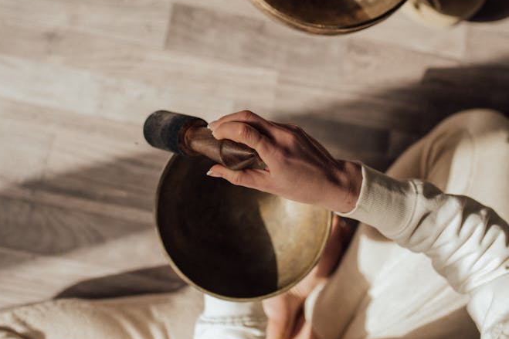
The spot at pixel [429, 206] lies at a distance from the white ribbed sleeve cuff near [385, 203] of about 0.045 m.
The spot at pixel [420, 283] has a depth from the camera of 0.998 m.
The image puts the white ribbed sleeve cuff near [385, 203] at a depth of 0.870 m.
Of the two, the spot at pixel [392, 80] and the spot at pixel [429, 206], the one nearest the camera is the spot at pixel [429, 206].
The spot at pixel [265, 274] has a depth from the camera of 0.971 m.
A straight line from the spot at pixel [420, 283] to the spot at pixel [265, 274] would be 0.173 m long.
